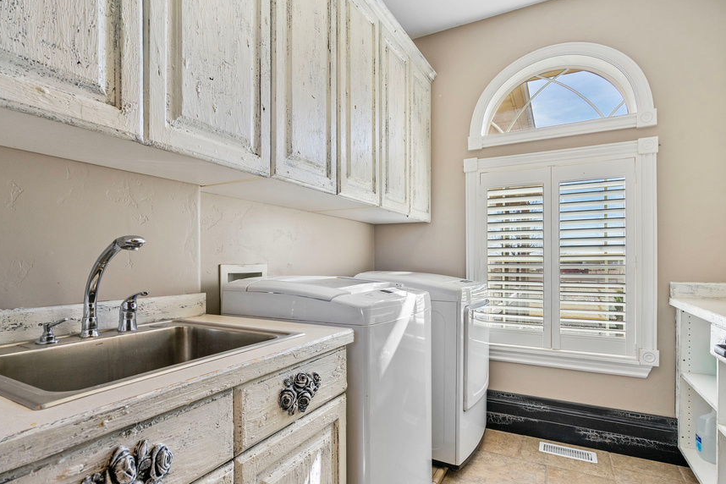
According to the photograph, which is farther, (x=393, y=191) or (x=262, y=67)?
(x=393, y=191)

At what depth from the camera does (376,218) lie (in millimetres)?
2665

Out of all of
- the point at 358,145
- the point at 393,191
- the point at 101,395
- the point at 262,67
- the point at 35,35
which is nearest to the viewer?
the point at 101,395

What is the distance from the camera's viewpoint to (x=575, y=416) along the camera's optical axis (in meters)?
2.47

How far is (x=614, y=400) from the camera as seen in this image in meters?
2.41

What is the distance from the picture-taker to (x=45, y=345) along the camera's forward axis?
95cm

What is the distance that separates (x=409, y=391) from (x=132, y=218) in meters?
1.17

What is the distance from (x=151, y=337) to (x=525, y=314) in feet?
7.22

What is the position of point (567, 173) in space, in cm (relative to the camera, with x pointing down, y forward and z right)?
(-42, 254, 124)

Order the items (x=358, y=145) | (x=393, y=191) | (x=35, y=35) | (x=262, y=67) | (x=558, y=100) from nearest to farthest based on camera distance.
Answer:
(x=35, y=35)
(x=262, y=67)
(x=358, y=145)
(x=393, y=191)
(x=558, y=100)

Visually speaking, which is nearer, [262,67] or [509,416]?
[262,67]

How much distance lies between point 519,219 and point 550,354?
2.85 ft

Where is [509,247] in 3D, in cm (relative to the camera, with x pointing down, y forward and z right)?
(4, 266, 95)

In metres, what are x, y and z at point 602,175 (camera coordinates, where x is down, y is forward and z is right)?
(-0.39, 2.46, 1.40)

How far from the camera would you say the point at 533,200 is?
262 cm

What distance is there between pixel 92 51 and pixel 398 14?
2335 millimetres

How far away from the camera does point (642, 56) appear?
2.47m

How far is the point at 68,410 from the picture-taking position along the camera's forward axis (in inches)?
21.9

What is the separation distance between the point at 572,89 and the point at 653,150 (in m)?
0.64

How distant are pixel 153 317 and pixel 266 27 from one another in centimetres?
105

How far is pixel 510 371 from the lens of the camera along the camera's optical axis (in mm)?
2652

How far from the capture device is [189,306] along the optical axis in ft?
4.80

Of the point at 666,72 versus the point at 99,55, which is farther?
the point at 666,72
